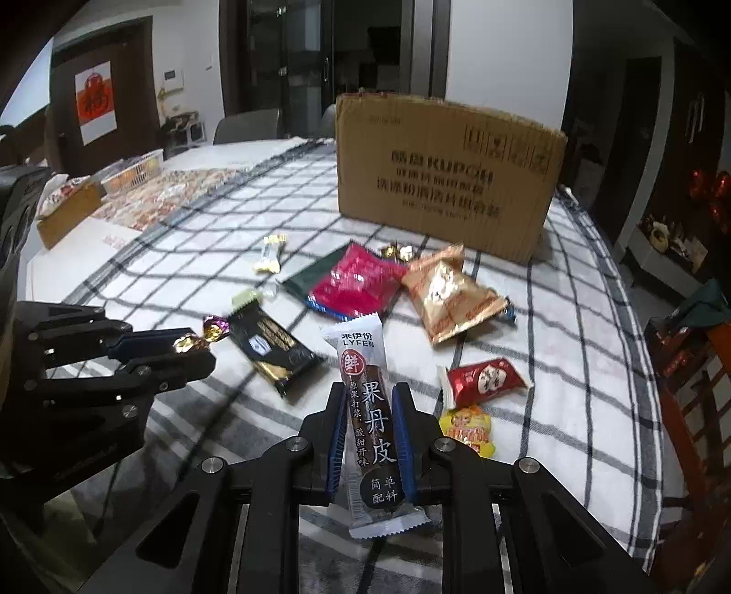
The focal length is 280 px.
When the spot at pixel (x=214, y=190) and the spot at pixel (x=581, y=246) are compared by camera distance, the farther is the spot at pixel (x=214, y=190).
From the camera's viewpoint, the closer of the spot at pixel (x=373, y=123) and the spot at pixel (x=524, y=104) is the spot at pixel (x=373, y=123).
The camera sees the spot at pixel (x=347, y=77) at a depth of 280.6 centimeters.
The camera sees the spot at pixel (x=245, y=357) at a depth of 19.3 centimeters.
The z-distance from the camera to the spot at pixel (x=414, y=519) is 8.7 centimeters.
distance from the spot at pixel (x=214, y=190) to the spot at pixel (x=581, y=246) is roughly 63.8 centimeters
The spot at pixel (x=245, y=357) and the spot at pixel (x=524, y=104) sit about 148.6 centimeters from each other.
